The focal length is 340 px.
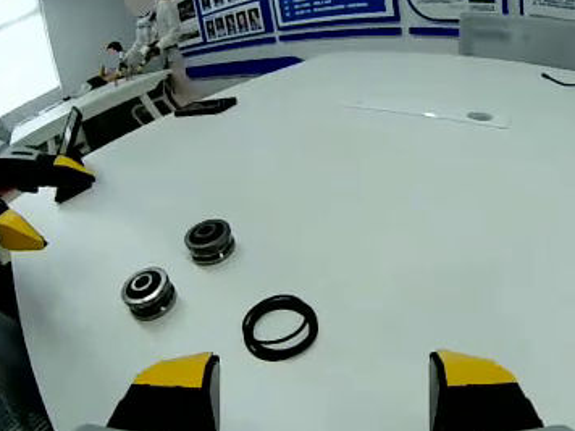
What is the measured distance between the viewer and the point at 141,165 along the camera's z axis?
52.2 cm

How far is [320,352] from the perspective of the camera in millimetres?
188

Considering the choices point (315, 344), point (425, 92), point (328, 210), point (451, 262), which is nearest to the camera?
point (315, 344)

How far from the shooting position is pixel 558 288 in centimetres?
17.4

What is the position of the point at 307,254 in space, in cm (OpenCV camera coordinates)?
(1.5, 3.0, 26.6)

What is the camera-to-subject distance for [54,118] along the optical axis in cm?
162.5

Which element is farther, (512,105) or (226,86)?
(226,86)

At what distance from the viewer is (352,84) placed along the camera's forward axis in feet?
2.300

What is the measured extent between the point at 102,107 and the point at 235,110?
1.530 meters

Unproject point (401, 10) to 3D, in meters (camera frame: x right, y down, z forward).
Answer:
(0.749, -1.401, 1.933)

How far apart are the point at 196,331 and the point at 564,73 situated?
1008 millimetres

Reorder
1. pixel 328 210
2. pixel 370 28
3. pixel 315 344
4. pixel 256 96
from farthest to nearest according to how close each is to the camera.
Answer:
1. pixel 370 28
2. pixel 256 96
3. pixel 328 210
4. pixel 315 344

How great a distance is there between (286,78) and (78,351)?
84.0 cm

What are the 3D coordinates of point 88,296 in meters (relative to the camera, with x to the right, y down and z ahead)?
(-0.183, 0.075, 0.268)

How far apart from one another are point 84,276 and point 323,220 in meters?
0.241

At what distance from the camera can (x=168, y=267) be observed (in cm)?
28.5

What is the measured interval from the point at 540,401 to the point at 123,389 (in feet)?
0.799

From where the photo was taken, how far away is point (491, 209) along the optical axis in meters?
0.261

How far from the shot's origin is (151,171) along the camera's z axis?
488 millimetres

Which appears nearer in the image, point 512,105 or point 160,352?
point 160,352

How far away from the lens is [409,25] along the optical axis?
6.436 feet

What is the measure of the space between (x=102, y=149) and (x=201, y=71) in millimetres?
3475
